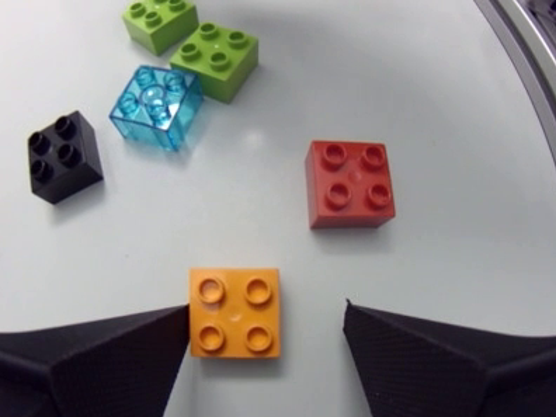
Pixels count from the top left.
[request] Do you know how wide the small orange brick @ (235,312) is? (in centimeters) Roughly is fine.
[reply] 3 centimeters
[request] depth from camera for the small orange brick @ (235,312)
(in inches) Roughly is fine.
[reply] 4 inches
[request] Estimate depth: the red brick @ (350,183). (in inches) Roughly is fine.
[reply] 5 inches
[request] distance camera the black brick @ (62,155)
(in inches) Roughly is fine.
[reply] 5 inches
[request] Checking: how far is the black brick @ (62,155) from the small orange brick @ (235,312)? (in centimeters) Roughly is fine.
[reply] 10 centimeters
